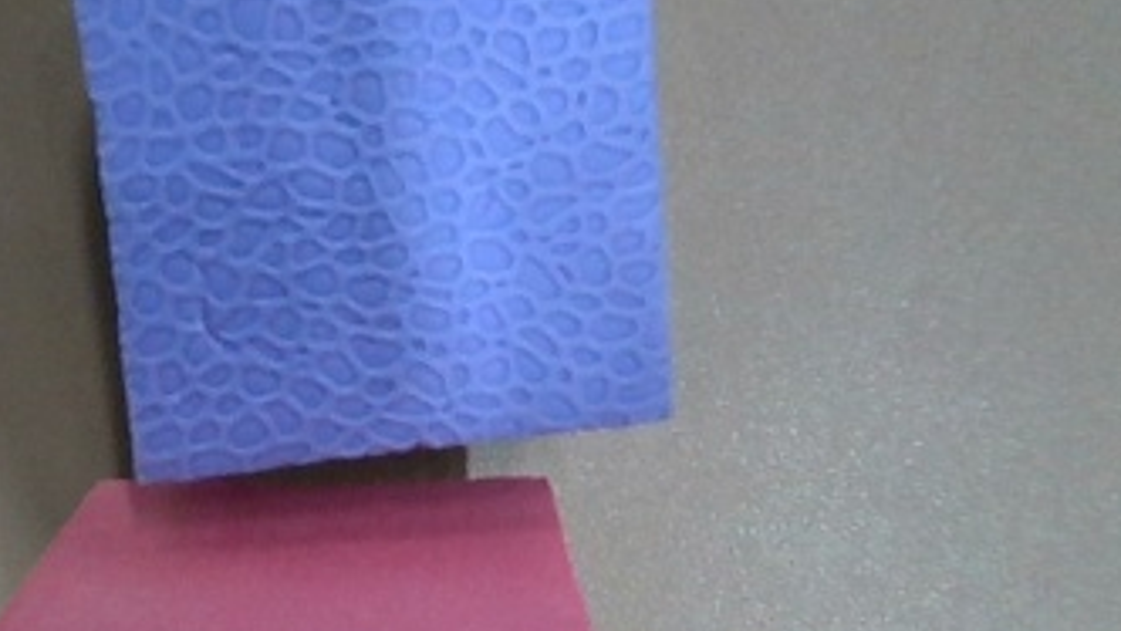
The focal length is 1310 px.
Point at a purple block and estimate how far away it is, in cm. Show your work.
Pixel: (376, 113)
Opposite edges: (107, 205), (655, 156)
Size in the image = √((655 - 107)² + (205 - 156)²) = 550 px
Physical size ≈ 5.7 cm
Depth = focal length × physical size / size in the image = 1310 × 5.7 / 550 = 13.6 cm
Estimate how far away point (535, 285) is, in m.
0.137
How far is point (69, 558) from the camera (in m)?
0.143
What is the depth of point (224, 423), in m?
0.138
